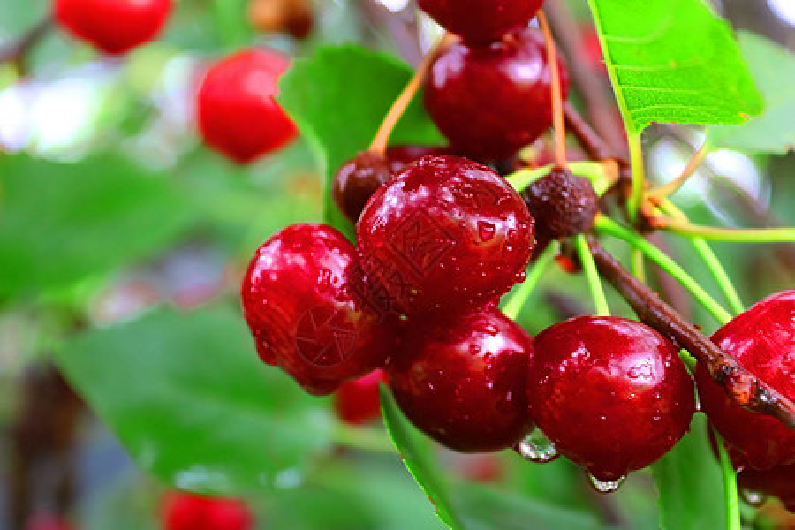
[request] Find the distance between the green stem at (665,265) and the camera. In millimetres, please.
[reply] 158 mm from the camera.
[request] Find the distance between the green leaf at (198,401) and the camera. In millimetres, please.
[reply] 241 mm from the camera.
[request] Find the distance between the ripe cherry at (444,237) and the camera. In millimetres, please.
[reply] 140 mm from the camera.
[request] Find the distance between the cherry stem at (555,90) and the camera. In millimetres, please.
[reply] 165 mm from the camera.
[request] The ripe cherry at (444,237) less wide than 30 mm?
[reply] yes
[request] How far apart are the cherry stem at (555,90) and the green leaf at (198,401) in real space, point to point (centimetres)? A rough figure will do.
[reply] approx 10 cm
